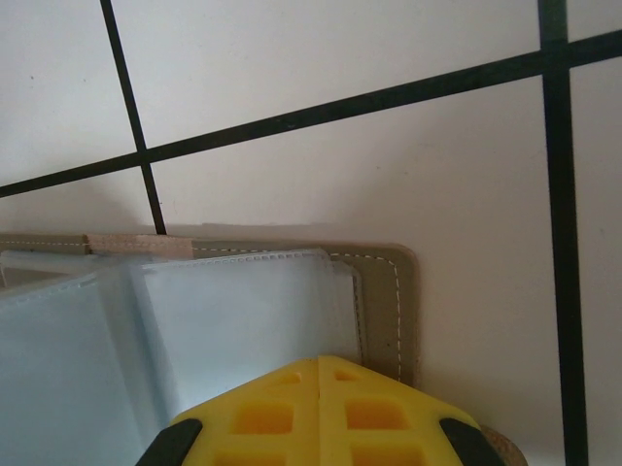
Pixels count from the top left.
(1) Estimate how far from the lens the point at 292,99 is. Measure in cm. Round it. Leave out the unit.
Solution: 8
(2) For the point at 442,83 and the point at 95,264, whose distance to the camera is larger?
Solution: point at 95,264
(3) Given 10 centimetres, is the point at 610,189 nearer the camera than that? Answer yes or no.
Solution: yes
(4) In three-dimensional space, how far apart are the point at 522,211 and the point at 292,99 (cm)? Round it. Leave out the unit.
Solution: 5
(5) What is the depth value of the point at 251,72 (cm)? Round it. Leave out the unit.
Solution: 9
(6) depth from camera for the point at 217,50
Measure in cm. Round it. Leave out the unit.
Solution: 9
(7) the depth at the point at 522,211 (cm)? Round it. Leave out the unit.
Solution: 7
